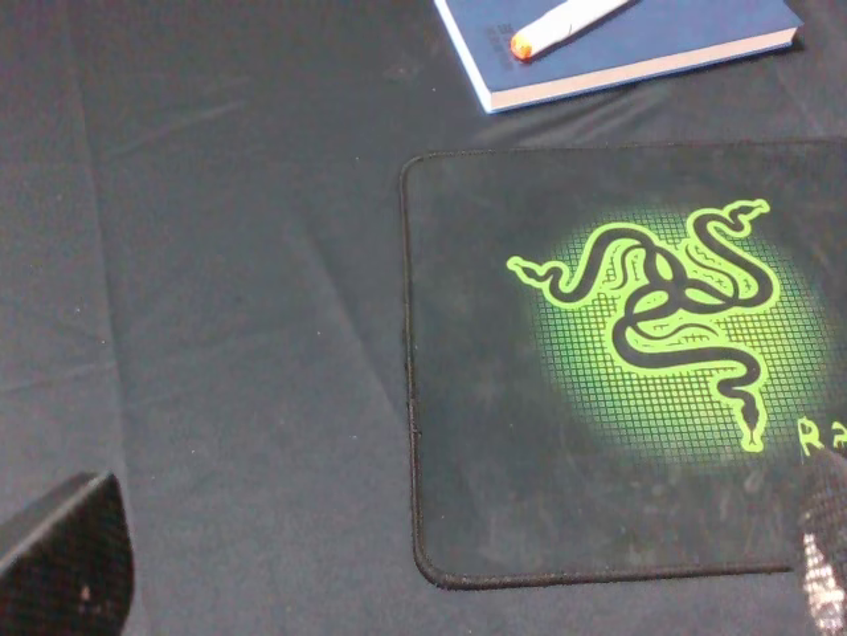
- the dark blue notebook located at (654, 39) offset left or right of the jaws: 13.7cm to the right
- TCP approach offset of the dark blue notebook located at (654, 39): 42.4cm
